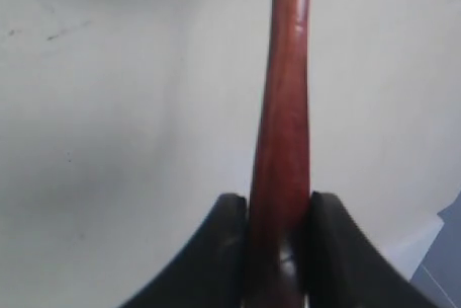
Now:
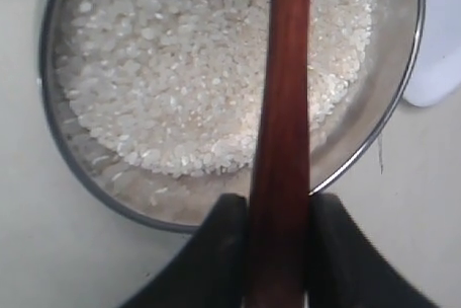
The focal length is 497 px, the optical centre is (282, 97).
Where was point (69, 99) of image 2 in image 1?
out of view
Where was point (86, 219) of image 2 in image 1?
out of view
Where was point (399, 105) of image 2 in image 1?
out of view
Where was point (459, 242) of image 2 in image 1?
[403, 73]
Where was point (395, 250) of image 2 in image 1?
[338, 68]
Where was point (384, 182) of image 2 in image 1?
out of view
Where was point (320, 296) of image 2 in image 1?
on the gripper
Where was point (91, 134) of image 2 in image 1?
out of view
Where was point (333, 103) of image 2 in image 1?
out of view
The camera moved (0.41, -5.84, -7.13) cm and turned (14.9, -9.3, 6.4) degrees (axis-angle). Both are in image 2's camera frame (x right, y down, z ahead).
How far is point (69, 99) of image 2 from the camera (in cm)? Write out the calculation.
Match in image 1: out of view, so can't triangulate
Depth by eye ≈ 16.1 cm
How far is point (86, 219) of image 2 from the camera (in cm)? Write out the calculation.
Match in image 1: out of view, so can't triangulate
Depth by eye ≈ 23.3 cm
